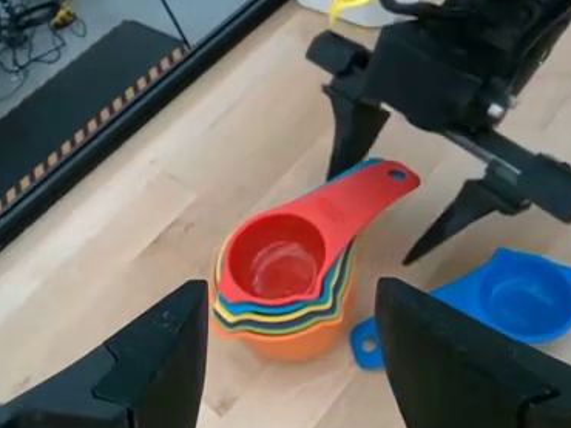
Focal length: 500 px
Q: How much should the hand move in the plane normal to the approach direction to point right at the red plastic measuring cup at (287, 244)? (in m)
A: The alignment correction needed for the red plastic measuring cup at (287, 244) in the gripper's frame is 0.013 m right and 0.062 m down.
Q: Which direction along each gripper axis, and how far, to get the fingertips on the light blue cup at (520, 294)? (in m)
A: In the gripper frame, the offset from the fingertips to the light blue cup at (520, 294) is 0.150 m right, 0.086 m down and 0.166 m forward.
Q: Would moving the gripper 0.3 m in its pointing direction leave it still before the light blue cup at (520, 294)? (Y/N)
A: N.
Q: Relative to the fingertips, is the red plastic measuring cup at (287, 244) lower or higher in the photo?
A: The red plastic measuring cup at (287, 244) is higher in the photo.
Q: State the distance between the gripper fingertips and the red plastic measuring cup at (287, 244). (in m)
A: The red plastic measuring cup at (287, 244) is 0.194 m away.
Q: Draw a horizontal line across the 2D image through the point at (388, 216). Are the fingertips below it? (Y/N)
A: Y.
